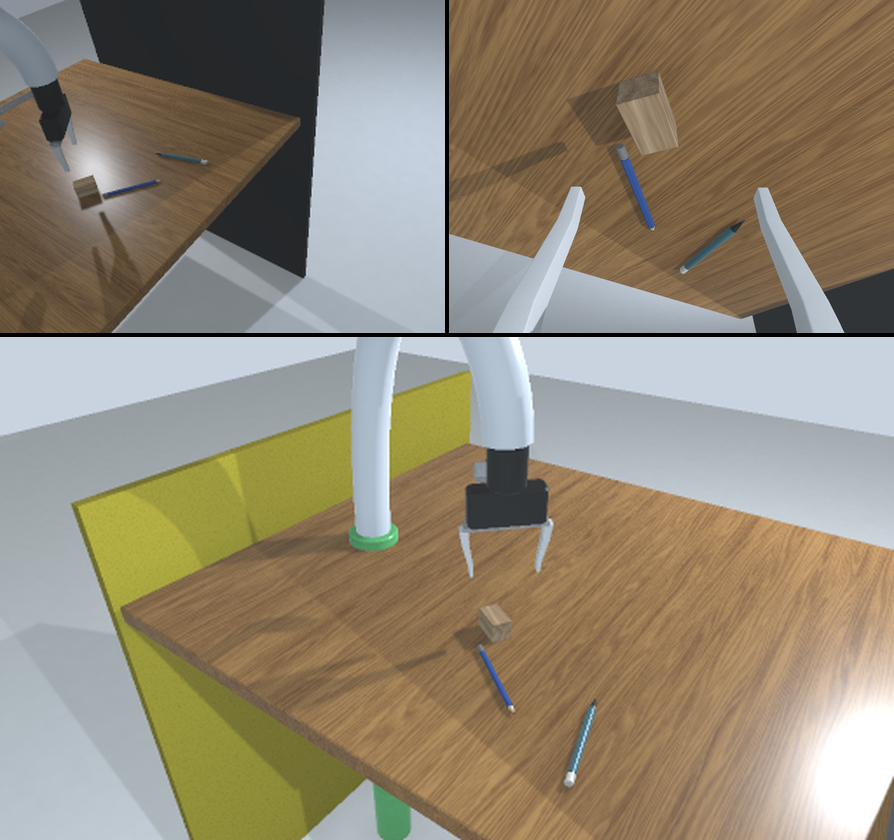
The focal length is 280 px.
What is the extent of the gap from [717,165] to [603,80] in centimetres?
13.0

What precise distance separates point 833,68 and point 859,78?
0.080ft

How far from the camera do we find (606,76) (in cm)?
19.8

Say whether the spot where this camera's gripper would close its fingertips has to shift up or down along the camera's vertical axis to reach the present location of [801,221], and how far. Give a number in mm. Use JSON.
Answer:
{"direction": "down", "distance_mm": 55}

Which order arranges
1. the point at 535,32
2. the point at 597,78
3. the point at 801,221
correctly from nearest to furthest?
the point at 535,32, the point at 597,78, the point at 801,221

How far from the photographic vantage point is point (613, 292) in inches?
103.00

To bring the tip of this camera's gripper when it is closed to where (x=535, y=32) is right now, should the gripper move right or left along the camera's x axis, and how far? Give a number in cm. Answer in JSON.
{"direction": "left", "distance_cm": 8.5}

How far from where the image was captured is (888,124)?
24.1 cm

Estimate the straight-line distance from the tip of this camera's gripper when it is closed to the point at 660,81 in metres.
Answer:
0.090

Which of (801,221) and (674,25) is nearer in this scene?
(674,25)

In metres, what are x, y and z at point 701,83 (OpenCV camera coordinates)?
(0.022, -0.061, 0.205)

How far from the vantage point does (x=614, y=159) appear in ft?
0.839

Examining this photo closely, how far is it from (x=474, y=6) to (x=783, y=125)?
23.1cm

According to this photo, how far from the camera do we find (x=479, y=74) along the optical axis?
0.193 metres

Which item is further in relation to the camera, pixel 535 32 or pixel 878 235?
pixel 878 235

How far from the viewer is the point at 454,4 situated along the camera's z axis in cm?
16.3

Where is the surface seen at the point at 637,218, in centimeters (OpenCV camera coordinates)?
(-3.9, 6.0, 32.4)

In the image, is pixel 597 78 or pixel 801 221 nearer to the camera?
pixel 597 78

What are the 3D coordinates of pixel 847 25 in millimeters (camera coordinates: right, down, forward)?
(114, -92, 181)

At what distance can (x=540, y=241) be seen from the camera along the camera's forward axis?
0.351 meters

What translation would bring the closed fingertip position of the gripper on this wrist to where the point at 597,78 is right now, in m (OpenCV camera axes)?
(-0.052, -0.077, 0.056)

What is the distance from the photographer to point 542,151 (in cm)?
24.5

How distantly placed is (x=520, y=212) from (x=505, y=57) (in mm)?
180

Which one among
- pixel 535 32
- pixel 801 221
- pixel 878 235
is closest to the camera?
pixel 535 32

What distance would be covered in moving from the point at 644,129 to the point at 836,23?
0.467 feet

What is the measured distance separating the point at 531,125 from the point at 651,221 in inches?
6.36

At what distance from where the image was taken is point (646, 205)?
0.298 meters
